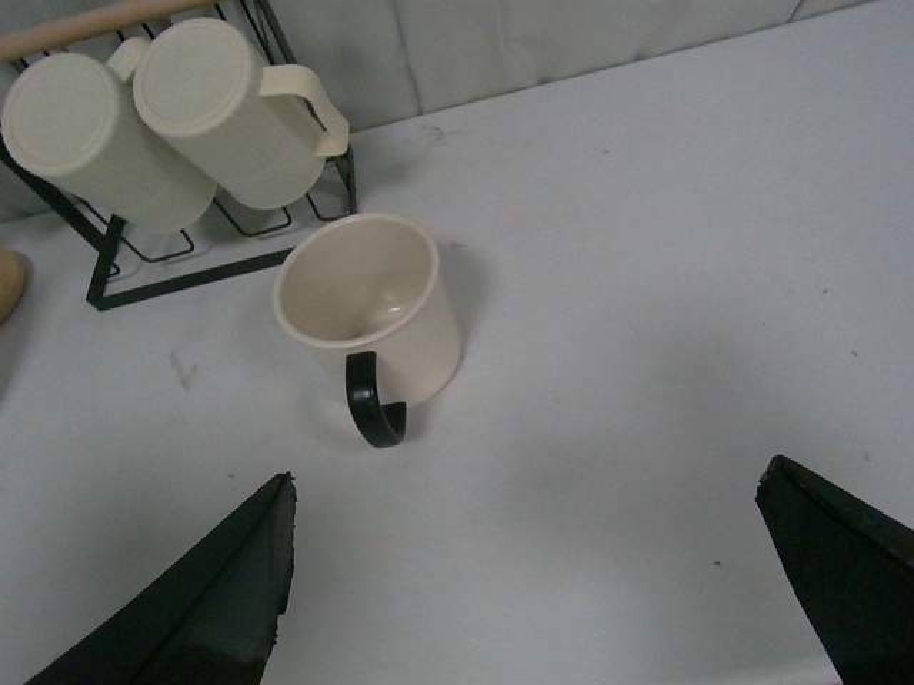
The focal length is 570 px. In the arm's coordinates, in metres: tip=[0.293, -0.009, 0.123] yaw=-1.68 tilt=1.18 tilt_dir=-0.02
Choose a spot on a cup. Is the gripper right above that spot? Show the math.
Cup: pixel (373, 306)
Going straight down, the gripper lands at: (562, 661)
Offset right in the picture: about -0.109 m
Offset up in the picture: about 0.220 m
Picture right, in the arm's axes = (cos(yaw), sin(yaw)) = (cos(-1.68), sin(-1.68)) = (-0.109, -0.994)
Picture up, in the arm's axes = (-sin(yaw), cos(yaw)) = (0.994, -0.109)
Move = offset right * picture right + offset up * picture up = -0.109 * (-0.109, -0.994) + 0.220 * (0.994, -0.109) = (0.231, 0.084) m
Goal = tip + move = (0.293, -0.009) + (0.231, 0.084) = (0.524, 0.075) m
Distance to move = sqrt(0.231^2 + 0.084^2) = 0.246 m
Lined up (within 0.02 m)? 0.246 >= 0.02, so no
